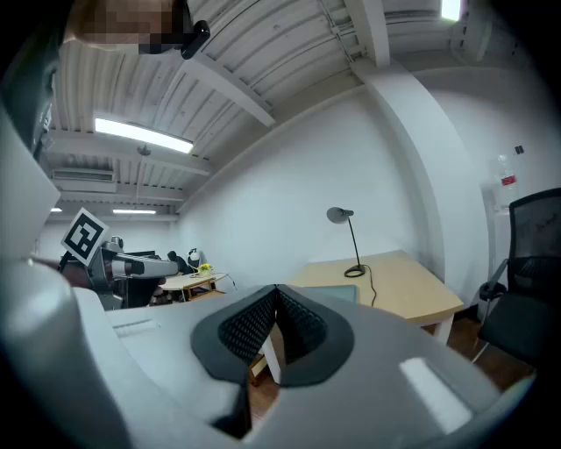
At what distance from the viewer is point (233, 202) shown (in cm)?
204.8

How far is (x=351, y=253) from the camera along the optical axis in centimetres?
117.1

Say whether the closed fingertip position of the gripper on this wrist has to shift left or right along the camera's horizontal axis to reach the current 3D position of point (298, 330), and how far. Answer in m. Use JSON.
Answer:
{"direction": "right", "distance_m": 0.019}

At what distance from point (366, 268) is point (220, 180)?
8.257ft

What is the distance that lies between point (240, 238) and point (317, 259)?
1191 millimetres

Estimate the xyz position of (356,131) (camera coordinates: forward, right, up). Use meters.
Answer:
(1.102, 0.780, 0.948)

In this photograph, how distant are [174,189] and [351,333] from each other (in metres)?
4.158

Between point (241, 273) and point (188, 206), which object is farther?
point (188, 206)

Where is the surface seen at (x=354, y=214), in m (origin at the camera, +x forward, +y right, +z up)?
(1.165, 0.700, 0.085)

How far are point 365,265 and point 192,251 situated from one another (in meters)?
3.334

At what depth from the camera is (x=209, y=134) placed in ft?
5.594

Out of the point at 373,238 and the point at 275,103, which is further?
the point at 275,103

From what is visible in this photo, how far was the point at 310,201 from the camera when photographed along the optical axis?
4.575 ft

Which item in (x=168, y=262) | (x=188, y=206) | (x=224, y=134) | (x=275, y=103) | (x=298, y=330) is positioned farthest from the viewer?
(x=188, y=206)

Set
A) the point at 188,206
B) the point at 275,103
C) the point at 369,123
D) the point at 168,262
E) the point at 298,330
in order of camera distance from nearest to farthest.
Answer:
the point at 298,330 < the point at 168,262 < the point at 369,123 < the point at 275,103 < the point at 188,206

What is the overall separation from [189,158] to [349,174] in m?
2.561

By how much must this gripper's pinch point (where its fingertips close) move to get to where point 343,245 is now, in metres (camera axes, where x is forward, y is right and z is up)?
(1.112, 0.617, -0.170)

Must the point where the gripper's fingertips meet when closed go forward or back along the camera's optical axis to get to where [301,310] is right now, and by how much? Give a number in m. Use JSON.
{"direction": "back", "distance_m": 0.032}

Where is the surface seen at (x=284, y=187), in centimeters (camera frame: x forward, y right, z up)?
(155.6, 4.1, 43.4)

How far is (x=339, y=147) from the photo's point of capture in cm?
120.6

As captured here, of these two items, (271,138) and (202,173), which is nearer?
(271,138)

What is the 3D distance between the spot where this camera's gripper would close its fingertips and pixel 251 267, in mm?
1898

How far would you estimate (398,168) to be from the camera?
0.930m

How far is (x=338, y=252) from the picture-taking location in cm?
124.0

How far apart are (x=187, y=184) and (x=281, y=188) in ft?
9.164

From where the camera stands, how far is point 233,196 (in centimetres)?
205.2

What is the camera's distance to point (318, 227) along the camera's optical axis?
1.352 meters
